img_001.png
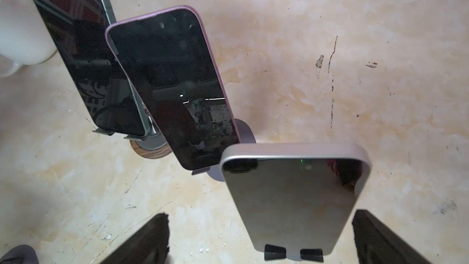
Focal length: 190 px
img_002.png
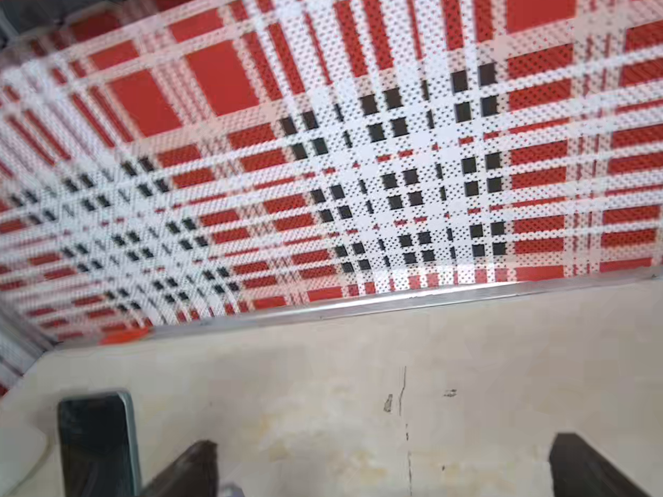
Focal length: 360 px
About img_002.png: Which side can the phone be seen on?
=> left
